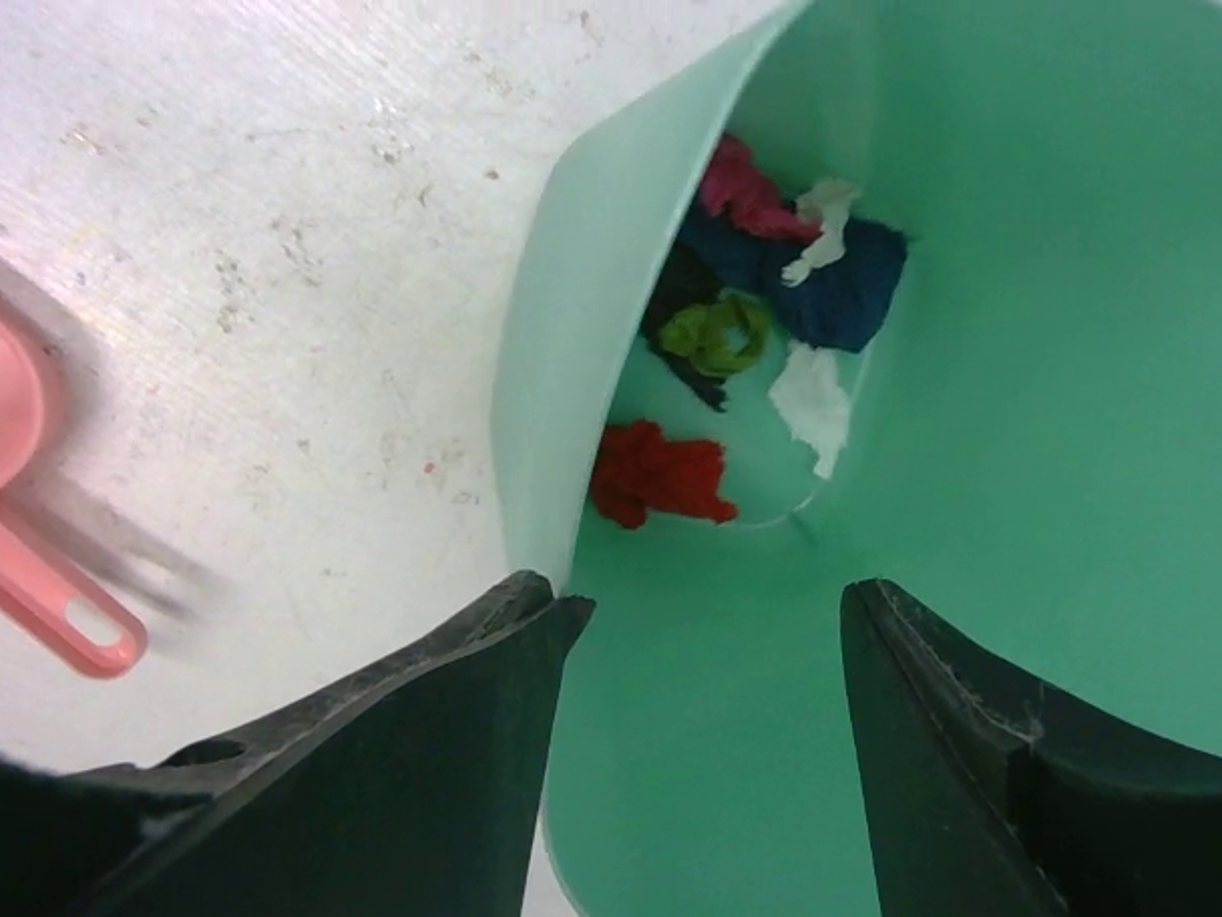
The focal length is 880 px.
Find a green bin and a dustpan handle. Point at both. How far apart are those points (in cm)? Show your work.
Green bin: pixel (1166, 377), depth ≈ 27.3 cm
Dustpan handle: pixel (7, 564), depth ≈ 32.3 cm
Difference across the image ≈ 41.3 cm
Depth difference = 32.3 - 27.3 = 5.0 cm
Total distance = √(difference across the image² + depth difference²) = √(41.3² + 5.0²) = 41.6 cm
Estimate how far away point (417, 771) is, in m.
0.081
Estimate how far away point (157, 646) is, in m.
0.384
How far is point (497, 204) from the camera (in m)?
0.370
